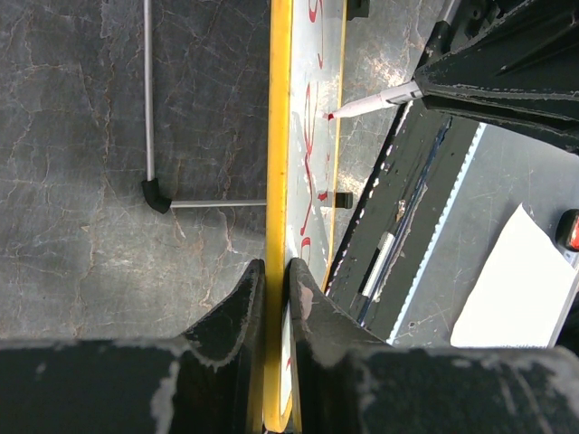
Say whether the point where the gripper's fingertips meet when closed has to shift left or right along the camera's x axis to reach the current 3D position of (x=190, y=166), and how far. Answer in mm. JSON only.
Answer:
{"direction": "left", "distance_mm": 66}

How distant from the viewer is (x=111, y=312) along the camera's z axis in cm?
26.8

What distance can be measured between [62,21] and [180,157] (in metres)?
0.102

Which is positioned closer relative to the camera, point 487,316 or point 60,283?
point 60,283

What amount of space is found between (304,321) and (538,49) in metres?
0.163

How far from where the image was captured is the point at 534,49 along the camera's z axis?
0.170m

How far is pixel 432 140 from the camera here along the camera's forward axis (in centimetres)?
41.3

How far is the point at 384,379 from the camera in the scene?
33 millimetres

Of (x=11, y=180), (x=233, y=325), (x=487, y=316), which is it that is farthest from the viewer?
(x=487, y=316)

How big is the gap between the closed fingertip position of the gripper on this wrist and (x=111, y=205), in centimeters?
15.5

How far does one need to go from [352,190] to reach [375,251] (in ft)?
0.253

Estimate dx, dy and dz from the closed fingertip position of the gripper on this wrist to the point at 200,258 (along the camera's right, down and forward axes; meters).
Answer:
(-0.063, 0.012, 0.147)

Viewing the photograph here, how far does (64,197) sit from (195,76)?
11.5cm

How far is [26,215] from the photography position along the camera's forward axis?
0.748 feet

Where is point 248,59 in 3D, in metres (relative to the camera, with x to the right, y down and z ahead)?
(-0.030, -0.114, 0.282)

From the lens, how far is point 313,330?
0.081m

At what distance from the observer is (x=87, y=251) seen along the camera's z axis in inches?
9.88

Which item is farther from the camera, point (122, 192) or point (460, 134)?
point (460, 134)

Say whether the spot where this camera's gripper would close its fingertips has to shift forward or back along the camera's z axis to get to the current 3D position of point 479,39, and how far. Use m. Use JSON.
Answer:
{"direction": "forward", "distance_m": 0.038}

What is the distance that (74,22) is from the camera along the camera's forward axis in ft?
0.723

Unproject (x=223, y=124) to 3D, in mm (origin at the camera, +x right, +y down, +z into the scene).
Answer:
(-48, -67, 283)

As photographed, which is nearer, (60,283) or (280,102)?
(280,102)

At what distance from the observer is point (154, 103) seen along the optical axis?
0.832 ft

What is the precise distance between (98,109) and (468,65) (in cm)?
20.9

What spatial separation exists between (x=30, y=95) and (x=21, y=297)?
4.76 inches

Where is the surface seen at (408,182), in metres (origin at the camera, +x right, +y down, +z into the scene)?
(0.122, -0.036, 0.406)

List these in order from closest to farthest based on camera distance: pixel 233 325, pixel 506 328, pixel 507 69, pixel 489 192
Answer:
1. pixel 233 325
2. pixel 507 69
3. pixel 489 192
4. pixel 506 328
